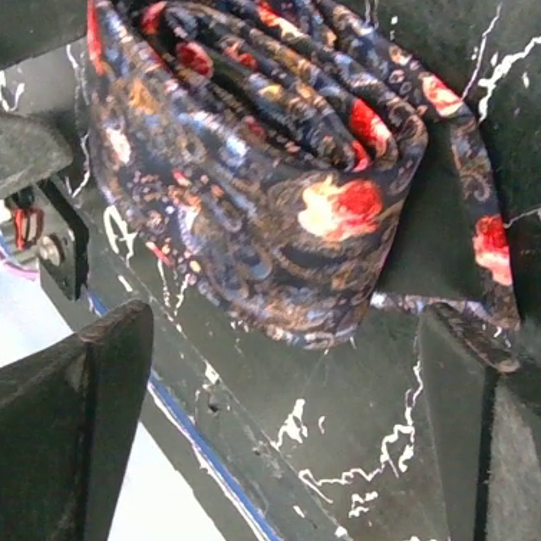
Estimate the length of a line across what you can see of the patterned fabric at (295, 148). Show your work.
Physical size ≈ 8.3 cm
Edges: (193, 285), (381, 34)
Size in pixels = √((381 - 193)² + (285 - 34)²) = 314 px
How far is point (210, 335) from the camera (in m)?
0.284
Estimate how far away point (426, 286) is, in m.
0.171
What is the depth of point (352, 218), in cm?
13.7
